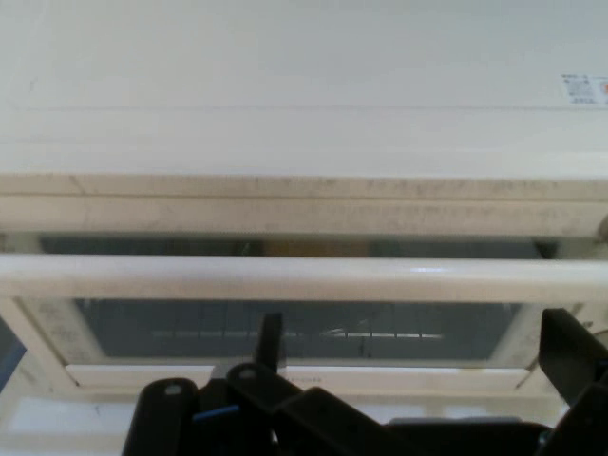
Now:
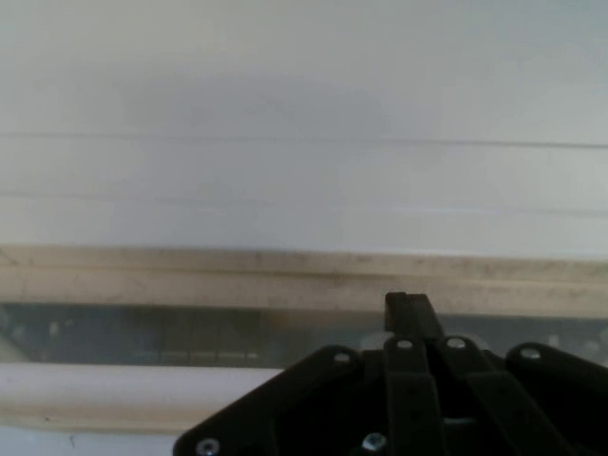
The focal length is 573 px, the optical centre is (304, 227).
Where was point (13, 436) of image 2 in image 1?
[47, 405]
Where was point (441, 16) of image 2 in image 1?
[389, 30]
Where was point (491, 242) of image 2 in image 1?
[420, 169]
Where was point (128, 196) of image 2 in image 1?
[164, 145]
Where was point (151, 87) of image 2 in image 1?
[178, 79]
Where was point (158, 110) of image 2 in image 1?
[183, 93]
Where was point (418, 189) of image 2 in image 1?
[370, 138]
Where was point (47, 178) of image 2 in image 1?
[107, 135]
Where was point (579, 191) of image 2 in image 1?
[484, 137]
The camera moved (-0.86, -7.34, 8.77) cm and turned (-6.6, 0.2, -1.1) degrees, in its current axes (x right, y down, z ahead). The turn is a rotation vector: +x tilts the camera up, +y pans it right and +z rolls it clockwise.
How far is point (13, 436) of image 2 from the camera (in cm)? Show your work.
Match in image 1: (47, 405)
Lens distortion: small
Without the rotation = (47, 405) rotated by (6.6, -0.2, 1.1) degrees = (49, 330)
Disparity in y = 330 − 436 = -106 px
Pixels from centre = 330 − 227 = 103 px
Depth = (focal length × move down − pixels from centre × move ahead) ÷ disparity = (573 × (-7.34) − 103 × 8.77) ÷ (-106) = (-4205.82 − 903.31) ÷ (-106) = -5109.13 ÷ (-106) = 48.2 cm
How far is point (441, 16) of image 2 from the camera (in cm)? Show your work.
Match in image 1: (389, 30)
Lens distortion: small
Without the rotation = (389, 30) rotated by (6.6, -0.2, 1.1) degrees = (396, -45)
Disparity in y = -45 − 16 = -61 px
Pixels from centre = -45 − 227 = -272 px
Depth = (focal length × move down − pixels from centre × move ahead) ÷ disparity = (573 × (-7.34) − (-272) × 8.77) ÷ (-61) = (-4205.82 − (-2385.44)) ÷ (-61) = -1820.38 ÷ (-61) = 29.8 cm
